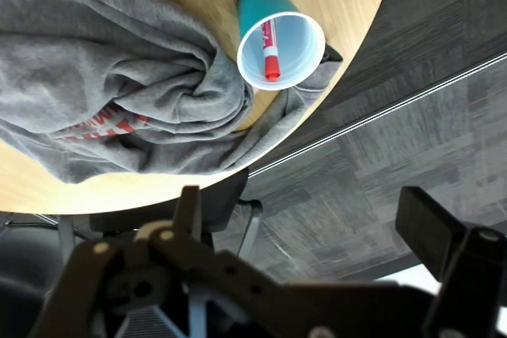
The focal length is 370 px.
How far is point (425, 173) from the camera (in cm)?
211.4
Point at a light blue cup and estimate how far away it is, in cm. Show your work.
Position in the image: (267, 4)
Opposite edges: (240, 35), (324, 37)
Apparent span = sqrt((324 - 240)^2 + (37 - 35)^2) = 84 px
Real span ≈ 9.0 cm
Distance = focal length * real span / apparent span = 370 * 9.0 / 84 = 39.6 cm
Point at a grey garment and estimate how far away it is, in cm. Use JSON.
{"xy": [66, 60], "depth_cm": 43.4}
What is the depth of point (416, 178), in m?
2.148
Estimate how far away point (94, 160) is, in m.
0.590
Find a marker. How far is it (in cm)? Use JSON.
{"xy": [269, 33], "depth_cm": 43.0}
